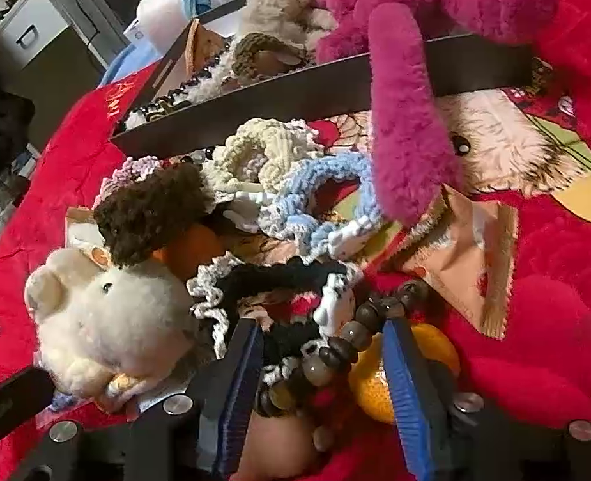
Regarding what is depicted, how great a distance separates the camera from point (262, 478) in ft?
0.407

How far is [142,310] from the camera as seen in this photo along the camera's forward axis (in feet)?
0.480

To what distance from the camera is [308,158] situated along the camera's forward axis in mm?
203

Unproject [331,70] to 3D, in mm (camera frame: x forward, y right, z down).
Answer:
(211, 20, -98)

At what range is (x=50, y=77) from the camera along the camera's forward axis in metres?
1.117

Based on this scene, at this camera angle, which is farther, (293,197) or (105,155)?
(105,155)

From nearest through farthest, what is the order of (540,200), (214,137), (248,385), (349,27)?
(248,385) < (540,200) < (349,27) < (214,137)

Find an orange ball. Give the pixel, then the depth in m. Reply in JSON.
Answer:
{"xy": [374, 384], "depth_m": 0.124}

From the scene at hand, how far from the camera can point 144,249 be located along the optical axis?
0.153 meters

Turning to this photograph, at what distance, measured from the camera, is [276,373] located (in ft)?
0.431

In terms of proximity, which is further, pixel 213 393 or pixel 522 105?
pixel 522 105

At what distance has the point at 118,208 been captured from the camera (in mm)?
148

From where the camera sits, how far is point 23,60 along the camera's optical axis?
102.8cm

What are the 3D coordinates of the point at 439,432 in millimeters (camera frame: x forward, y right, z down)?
(70, 29, 40)

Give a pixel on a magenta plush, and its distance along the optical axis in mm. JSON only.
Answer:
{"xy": [406, 64], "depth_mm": 163}

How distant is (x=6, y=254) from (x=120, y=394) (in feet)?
1.070

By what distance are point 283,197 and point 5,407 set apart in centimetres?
15.5

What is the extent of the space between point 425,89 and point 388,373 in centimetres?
12.1

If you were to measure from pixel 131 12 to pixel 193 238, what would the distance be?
1080 mm

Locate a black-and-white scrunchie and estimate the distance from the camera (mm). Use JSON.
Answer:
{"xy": [285, 300], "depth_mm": 178}
